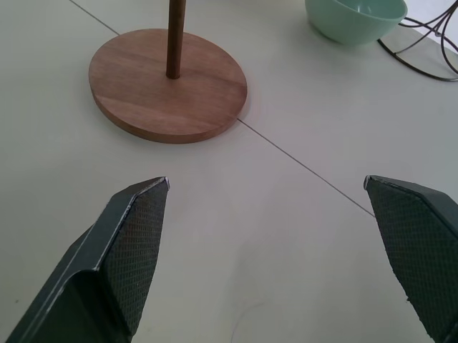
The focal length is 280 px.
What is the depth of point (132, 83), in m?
0.23
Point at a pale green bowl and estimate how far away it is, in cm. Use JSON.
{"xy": [368, 26], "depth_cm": 33.3}
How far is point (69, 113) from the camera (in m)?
0.21
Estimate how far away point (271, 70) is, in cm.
31.1
